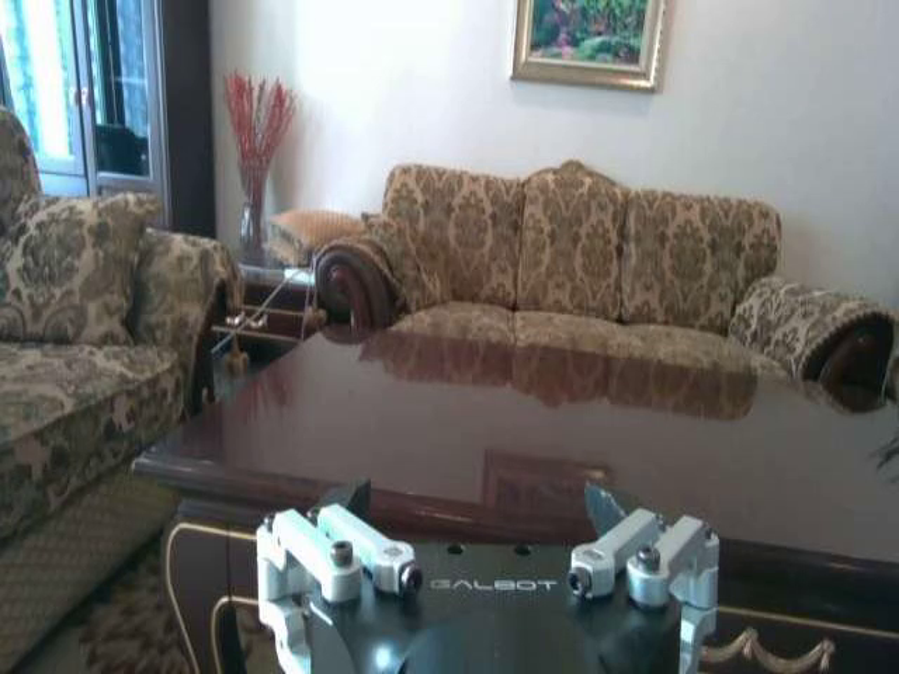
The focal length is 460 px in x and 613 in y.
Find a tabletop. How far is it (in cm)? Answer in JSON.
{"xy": [562, 451], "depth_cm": 86.1}
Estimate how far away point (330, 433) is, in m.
0.850
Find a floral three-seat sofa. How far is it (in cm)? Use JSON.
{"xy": [590, 268], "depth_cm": 237.7}
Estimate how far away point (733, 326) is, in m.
2.243
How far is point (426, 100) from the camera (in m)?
2.675
